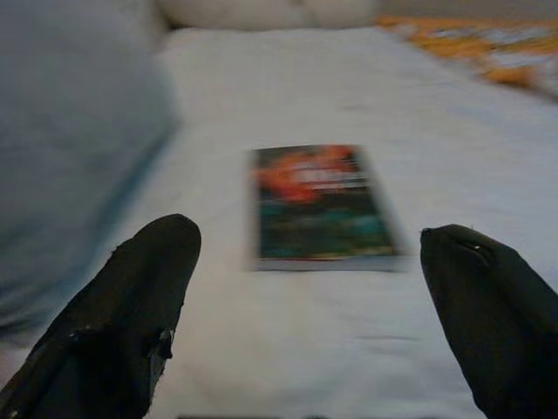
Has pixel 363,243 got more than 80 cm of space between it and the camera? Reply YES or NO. NO.
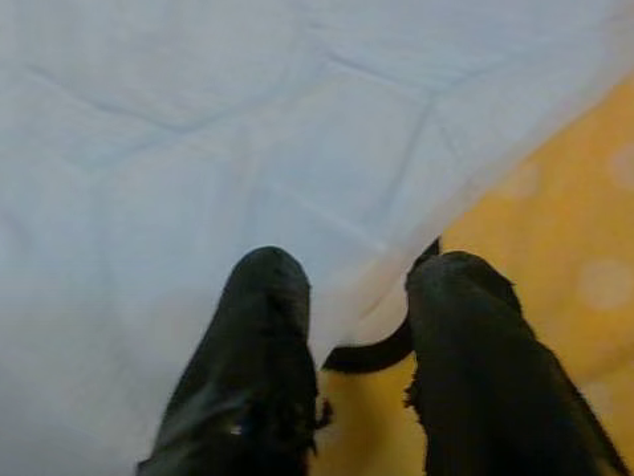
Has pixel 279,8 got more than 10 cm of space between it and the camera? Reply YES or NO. YES.
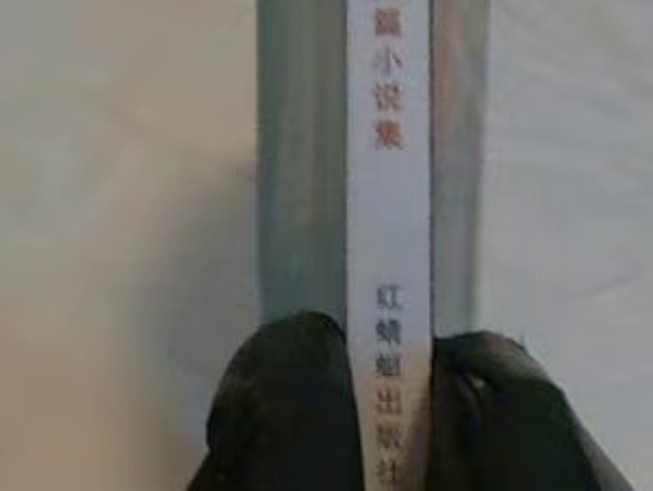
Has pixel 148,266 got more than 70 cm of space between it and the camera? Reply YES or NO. NO.
